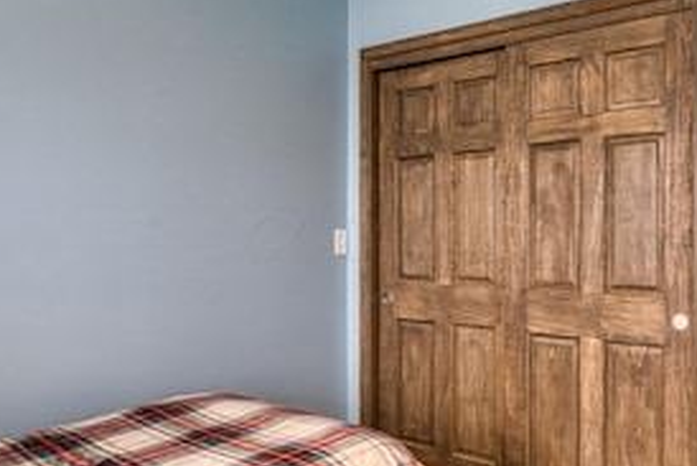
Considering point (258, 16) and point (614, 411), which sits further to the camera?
point (258, 16)

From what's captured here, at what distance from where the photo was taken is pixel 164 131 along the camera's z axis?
2.73 m

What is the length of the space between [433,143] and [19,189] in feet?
5.65

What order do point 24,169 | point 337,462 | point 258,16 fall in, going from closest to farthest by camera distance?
point 337,462 < point 24,169 < point 258,16

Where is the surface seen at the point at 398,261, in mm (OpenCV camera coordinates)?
(261, 139, 3301)

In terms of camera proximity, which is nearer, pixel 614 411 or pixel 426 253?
pixel 614 411

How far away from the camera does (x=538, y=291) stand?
275 centimetres

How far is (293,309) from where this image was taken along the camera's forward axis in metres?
3.23

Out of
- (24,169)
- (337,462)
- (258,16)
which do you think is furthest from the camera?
(258,16)

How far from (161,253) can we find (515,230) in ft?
4.77

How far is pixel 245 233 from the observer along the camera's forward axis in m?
3.02

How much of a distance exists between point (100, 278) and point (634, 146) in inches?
81.1

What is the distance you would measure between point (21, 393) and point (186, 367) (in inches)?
24.8

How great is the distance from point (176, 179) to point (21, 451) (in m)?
1.20

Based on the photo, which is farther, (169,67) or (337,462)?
(169,67)

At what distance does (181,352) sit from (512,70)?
5.94 feet

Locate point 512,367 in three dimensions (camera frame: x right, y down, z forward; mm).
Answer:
(718, 581, 2822)

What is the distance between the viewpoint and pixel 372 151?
132 inches

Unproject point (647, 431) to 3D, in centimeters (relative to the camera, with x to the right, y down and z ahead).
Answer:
(114, 75, 242)

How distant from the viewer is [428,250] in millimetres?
3174

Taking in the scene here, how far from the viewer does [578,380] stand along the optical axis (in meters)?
2.62

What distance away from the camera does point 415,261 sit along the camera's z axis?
3227 millimetres

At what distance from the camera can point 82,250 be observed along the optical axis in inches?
98.5
